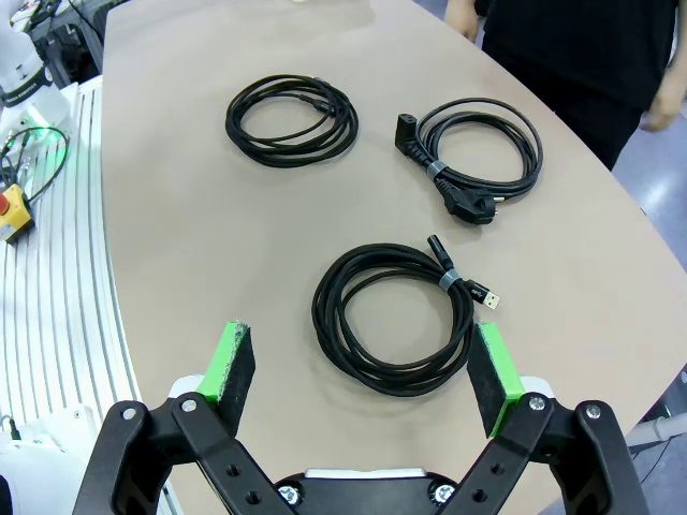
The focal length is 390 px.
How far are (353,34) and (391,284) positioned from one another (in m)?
0.446

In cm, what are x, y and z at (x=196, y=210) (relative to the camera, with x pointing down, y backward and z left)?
(-5.9, -38.5, 15.6)

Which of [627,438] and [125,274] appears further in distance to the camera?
[627,438]

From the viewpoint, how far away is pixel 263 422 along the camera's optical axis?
0.947ft

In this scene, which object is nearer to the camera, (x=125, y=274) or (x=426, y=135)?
(x=125, y=274)

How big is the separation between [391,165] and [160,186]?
26.3 cm

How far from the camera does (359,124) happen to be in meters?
0.444

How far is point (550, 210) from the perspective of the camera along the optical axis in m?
0.387

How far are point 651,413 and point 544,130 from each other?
843 millimetres

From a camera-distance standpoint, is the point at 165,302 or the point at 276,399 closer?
the point at 276,399

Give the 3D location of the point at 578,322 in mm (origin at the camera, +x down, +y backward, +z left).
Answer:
(55, -326, -228)

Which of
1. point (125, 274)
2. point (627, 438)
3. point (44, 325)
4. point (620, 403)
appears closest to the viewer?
point (620, 403)

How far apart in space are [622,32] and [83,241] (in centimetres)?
91.1

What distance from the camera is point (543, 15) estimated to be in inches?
17.98

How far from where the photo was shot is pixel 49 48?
145.4 cm

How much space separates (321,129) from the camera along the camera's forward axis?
0.441 metres

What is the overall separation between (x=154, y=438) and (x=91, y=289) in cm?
53.1

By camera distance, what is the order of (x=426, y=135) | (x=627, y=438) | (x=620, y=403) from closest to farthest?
(x=620, y=403), (x=426, y=135), (x=627, y=438)

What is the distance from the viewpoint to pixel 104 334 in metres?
0.467

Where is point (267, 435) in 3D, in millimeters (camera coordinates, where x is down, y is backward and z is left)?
(134, -284, 61)

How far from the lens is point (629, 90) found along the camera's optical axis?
0.449m

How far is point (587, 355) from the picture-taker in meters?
0.311

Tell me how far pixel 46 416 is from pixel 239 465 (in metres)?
0.537
